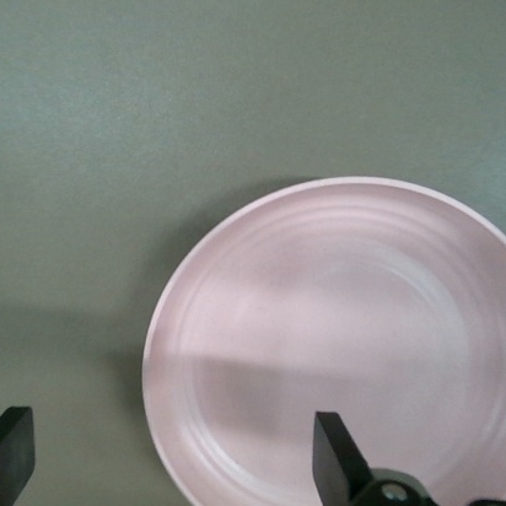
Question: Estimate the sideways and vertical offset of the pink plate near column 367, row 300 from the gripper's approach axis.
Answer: 3.7in to the right, then 1.3in up

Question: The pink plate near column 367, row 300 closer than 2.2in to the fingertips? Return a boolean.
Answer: false

